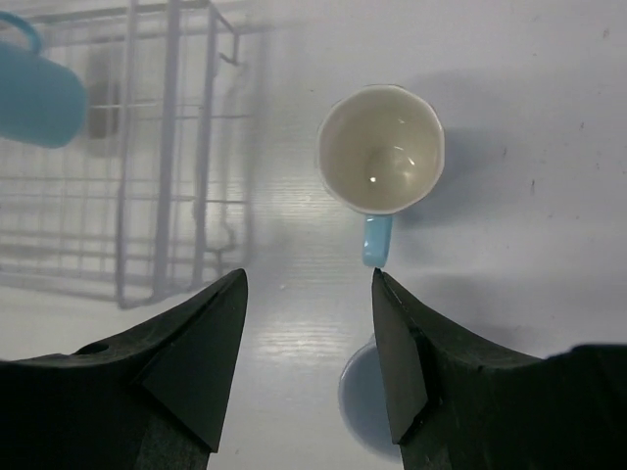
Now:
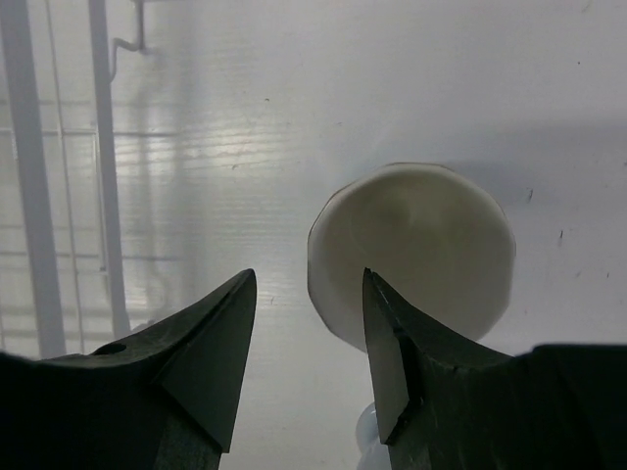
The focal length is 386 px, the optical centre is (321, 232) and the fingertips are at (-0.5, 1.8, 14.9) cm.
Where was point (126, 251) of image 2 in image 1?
[211, 196]
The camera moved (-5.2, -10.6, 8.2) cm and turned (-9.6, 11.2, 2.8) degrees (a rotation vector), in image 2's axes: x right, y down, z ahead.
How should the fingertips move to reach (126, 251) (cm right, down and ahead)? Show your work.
Same point in image 1: (211, 196)
Lens distortion: small
Corrected for the turn = (211, 196) rotated by (9.6, -11.2, -2.8) degrees = (115, 131)
Parallax in y = 131 − 251 = -120 px
Pixels from centre = 131 − 232 = -101 px
Depth = (focal length × move down − pixels from centre × move ahead) ÷ parallax = (386 × (-10.6) − (-101) × 8.2) ÷ (-120) = (-4091.6 − (-828.2)) ÷ (-120) = -3263.4 ÷ (-120) = 27.2 cm
Right of the camera = (x − centre x) × depth ÷ focal length = (126 − 321) × 27.2 ÷ 386 = -13.7 cm
Down from the camera = (y − centre y) × depth ÷ focal length = (251 − 232) × 27.2 ÷ 386 = 1.3 cm
From the fingertips = (right, down, depth) − fingertips = (-13.7, 1.3, 27.2) − (-0.5, 1.8, 14.9) = (-13.2, -0.5, 12.3) cm
Between the fingers? no
